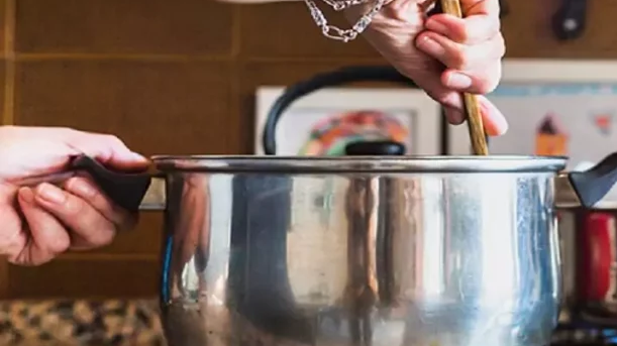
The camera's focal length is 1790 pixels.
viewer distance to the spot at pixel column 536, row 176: 44 inches
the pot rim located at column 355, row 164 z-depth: 42 inches
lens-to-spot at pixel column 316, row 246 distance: 42 inches
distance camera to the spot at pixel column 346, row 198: 42 inches
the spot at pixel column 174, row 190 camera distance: 44 inches
